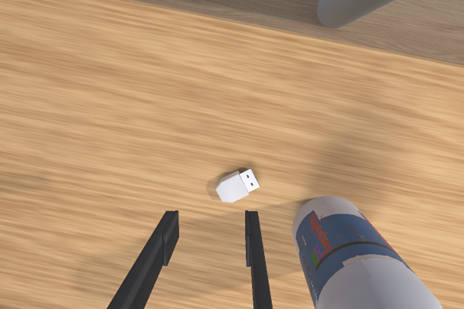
Q: how far to strafe and how far to raise or lower to aim at the bottle
(Unit: mm)
A: Needs 62 mm to the right and 30 mm down to point at the bottle.
Q: Gripper-to-spot at pixel x=230, y=86 alignment offset, please. (Unit: mm)
A: Move 4 mm to the right and 51 mm up.
Q: aim check on the plug, tolerance 40 mm
A: Yes.
Q: gripper pushed 10 mm where it points... still short of the bottle?
A: Yes.
Q: Align with the spot at pixel x=354, y=223: left or right?
A: My answer: right.
Q: The plug — how far ahead of the fingertips along the approach axis? (Unit: mm)
A: 98 mm forward.
Q: Robot, how far are your fingertips from the spot at pixel x=354, y=213? (Unit: mm)
A: roughly 118 mm
